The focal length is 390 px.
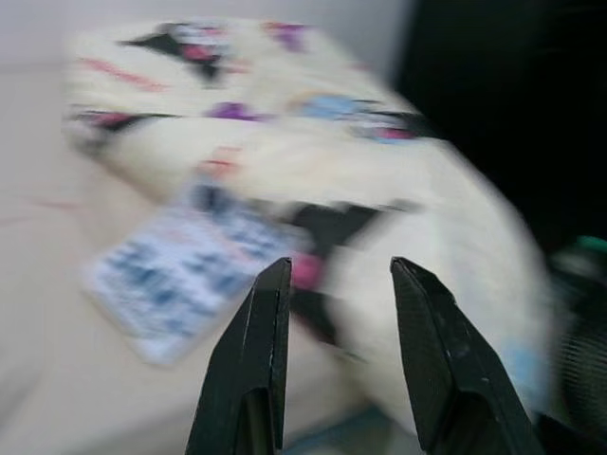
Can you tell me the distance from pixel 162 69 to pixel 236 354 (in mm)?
831

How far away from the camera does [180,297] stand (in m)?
0.432

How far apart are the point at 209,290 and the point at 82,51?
2.034ft

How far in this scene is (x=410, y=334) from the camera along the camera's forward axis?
94mm

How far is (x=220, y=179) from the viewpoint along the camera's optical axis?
1.643 ft

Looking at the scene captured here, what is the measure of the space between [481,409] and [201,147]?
50.4 centimetres

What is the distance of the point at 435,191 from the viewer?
451 millimetres

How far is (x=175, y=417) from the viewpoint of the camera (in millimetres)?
385

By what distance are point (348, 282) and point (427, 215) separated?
0.384 feet

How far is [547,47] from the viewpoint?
836 mm

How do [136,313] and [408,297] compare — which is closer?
[408,297]

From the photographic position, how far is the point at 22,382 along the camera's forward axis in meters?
0.376

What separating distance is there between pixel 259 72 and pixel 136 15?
320 mm

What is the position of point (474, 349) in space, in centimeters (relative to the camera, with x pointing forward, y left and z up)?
(7.2, -3.2, -2.4)

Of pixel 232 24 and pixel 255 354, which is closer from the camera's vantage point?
pixel 255 354

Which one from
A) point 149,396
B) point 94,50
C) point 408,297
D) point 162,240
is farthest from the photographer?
point 94,50

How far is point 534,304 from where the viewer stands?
20.53 inches

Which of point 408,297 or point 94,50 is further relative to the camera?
point 94,50

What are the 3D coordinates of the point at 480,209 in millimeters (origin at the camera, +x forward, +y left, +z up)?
(571, -260, 19)

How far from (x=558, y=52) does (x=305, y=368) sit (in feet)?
2.809

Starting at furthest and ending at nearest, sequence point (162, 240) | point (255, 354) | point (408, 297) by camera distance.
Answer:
point (162, 240), point (408, 297), point (255, 354)

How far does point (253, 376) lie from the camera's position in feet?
0.222

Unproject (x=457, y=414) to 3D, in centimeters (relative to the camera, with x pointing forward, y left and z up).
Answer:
(6.9, -2.7, -3.5)
